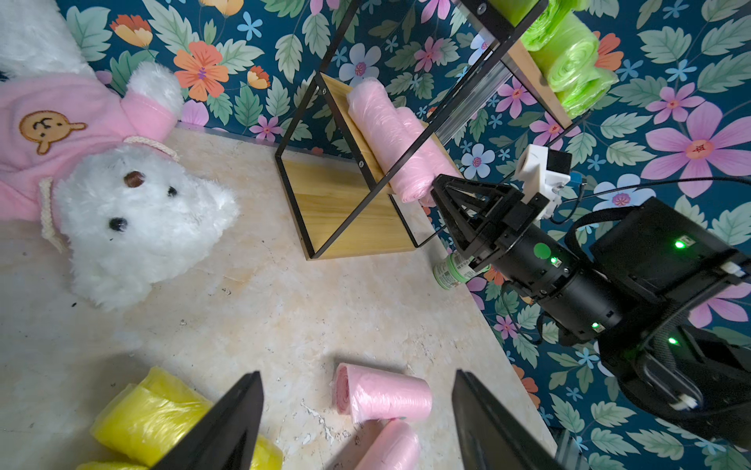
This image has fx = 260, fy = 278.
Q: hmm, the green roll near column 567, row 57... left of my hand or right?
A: Right.
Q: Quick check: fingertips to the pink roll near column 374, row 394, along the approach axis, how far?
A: 14.0 cm.
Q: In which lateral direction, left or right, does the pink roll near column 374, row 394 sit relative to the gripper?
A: Right.
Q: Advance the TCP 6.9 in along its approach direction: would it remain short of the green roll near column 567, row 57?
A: Yes.
